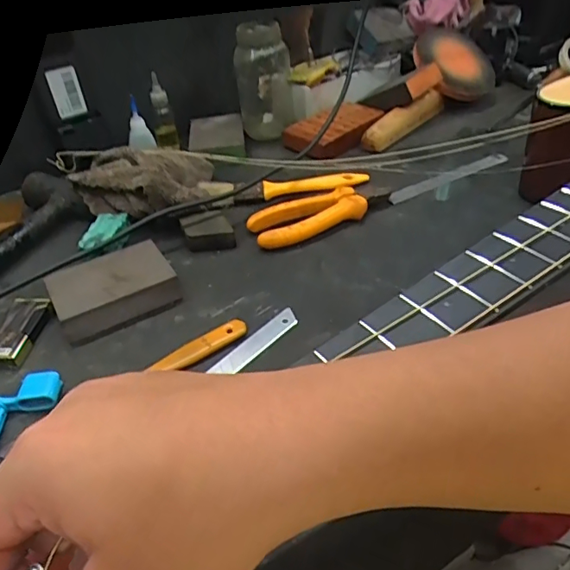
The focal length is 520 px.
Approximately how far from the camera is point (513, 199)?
20.96 inches

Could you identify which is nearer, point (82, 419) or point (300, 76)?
point (82, 419)

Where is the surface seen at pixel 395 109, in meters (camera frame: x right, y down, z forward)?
(0.137, -0.218, 0.650)

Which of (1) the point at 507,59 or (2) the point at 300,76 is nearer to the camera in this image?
(2) the point at 300,76

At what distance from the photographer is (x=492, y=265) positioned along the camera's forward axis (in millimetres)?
309

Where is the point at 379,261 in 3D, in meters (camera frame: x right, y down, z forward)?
(0.085, -0.021, 0.470)

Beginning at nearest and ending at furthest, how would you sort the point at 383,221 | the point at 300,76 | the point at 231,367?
the point at 231,367 < the point at 383,221 < the point at 300,76

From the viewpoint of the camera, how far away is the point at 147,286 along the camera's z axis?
44.0 centimetres

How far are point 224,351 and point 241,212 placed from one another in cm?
21.4

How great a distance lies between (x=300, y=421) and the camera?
0.183 m

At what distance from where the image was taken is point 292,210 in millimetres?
532

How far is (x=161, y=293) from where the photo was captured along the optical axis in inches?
17.62

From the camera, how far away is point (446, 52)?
2.364ft

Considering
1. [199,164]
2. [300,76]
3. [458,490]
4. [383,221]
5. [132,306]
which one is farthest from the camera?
[300,76]

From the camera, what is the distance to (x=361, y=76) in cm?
73.3

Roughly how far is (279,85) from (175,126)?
149 millimetres

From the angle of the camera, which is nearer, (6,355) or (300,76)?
(6,355)

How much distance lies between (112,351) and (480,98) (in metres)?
0.589

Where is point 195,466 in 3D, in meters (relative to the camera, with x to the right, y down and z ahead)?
(-0.029, 0.060, 0.173)

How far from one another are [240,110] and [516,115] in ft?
1.191

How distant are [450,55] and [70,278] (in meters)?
0.586

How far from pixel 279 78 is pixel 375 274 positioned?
364 millimetres

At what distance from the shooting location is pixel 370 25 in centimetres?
78.7
